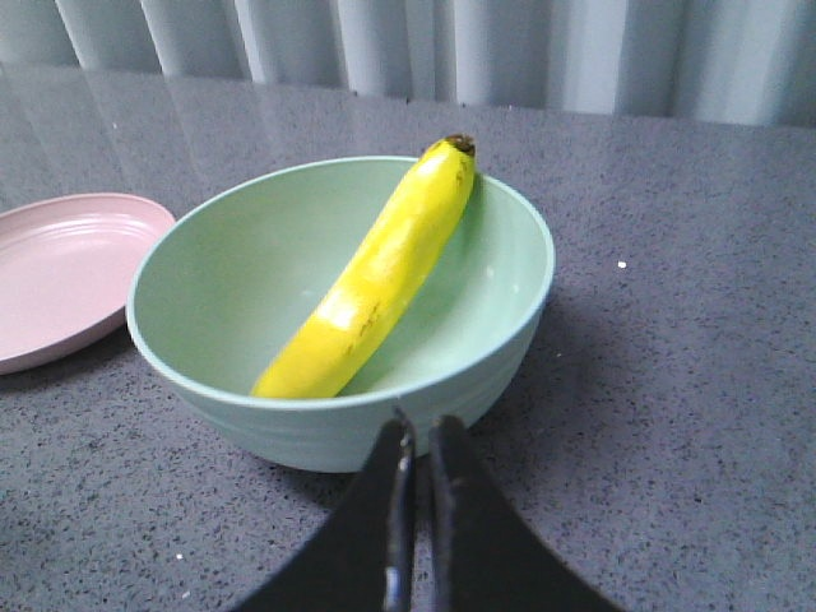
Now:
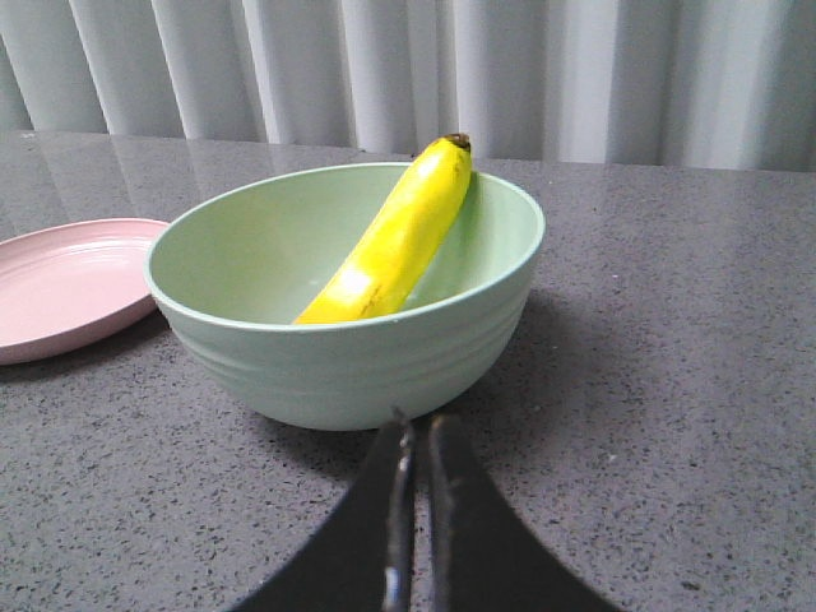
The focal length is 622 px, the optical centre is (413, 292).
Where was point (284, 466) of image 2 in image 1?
[286, 498]
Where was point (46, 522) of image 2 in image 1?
[50, 562]
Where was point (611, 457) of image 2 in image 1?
[615, 490]
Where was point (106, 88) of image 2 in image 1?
[75, 18]
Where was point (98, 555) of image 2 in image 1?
[105, 601]
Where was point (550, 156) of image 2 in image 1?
[554, 102]
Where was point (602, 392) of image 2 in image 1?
[607, 411]
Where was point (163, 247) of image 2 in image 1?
[149, 273]
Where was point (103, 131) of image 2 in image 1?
[75, 65]
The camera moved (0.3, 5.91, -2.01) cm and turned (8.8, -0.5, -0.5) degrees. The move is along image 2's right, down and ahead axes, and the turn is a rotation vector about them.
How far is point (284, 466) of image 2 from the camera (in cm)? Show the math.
Match in image 1: (286, 498)
Lens distortion: small
Corrected for the turn = (286, 498) rotated by (-8.8, 0.5, 0.5) degrees = (281, 609)
Shift in y = 609 - 466 = 143 px
Pixels from centre = 609 - 292 = 317 px
Depth = (focal length * move down - pixels from centre * move ahead) / shift = (622 * 5.91 - 317 * (-2.01)) / 143 = (3676.02 - (-637.17)) / 143 = 4313.19 / 143 = 30.2 cm
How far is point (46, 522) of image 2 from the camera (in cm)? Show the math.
Match in image 1: (50, 562)
Lens distortion: small
Corrected for the turn = (50, 562) rotated by (-8.8, 0.5, 0.5) degrees = (24, 679)
Shift in y = 679 - 522 = 157 px
Pixels from centre = 679 - 292 = 387 px
Depth = (focal length * move down - pixels from centre * move ahead) / shift = (622 * 5.91 - 387 * (-2.01)) / 157 = (3676.02 - (-777.87)) / 157 = 4453.89 / 157 = 28.4 cm
